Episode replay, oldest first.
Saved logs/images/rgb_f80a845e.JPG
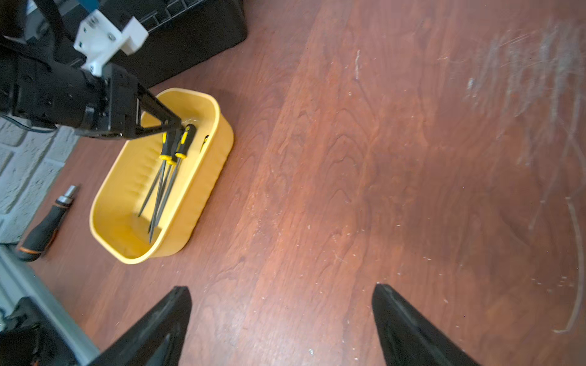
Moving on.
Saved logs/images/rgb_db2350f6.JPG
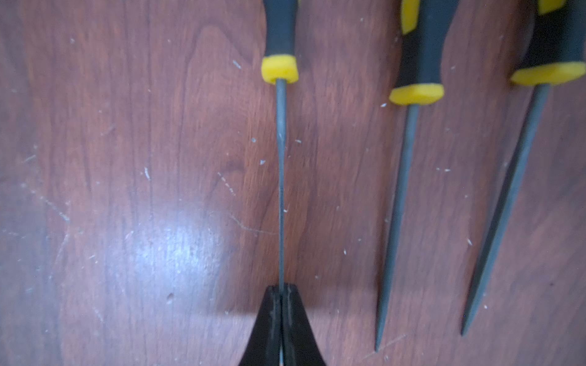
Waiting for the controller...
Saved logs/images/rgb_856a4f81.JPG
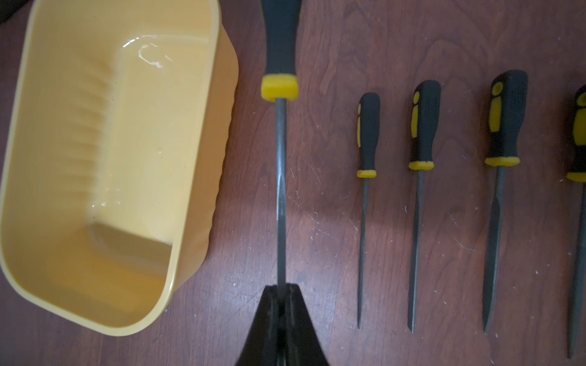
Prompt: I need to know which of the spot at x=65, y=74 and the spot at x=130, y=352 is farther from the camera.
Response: Depth comparison of the spot at x=65, y=74 and the spot at x=130, y=352: the farther is the spot at x=130, y=352.

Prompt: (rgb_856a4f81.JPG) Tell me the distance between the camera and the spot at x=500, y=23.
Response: The picture puts the spot at x=500, y=23 at a depth of 6.6 in.

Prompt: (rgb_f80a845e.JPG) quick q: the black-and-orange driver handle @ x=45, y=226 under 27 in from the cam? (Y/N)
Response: Y

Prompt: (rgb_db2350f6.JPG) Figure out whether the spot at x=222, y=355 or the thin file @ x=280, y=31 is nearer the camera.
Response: From the camera's viewpoint, the closer of the thin file @ x=280, y=31 and the spot at x=222, y=355 is the thin file @ x=280, y=31.

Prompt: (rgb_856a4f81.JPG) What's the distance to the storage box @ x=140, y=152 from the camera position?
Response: The storage box @ x=140, y=152 lies at roughly 8.0 in from the camera.

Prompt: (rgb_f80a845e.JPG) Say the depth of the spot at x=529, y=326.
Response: The picture puts the spot at x=529, y=326 at a depth of 7.6 in.

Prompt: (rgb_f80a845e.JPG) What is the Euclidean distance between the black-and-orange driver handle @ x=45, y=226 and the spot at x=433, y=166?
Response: distance from the black-and-orange driver handle @ x=45, y=226 to the spot at x=433, y=166 is roughly 27.3 in

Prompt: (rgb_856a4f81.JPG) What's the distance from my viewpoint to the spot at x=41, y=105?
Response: Seen from the camera, the spot at x=41, y=105 lies at a depth of 6.7 in.

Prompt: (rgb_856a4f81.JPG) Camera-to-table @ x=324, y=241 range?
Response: Seen from the camera, the table @ x=324, y=241 lies at a depth of 7.1 in.

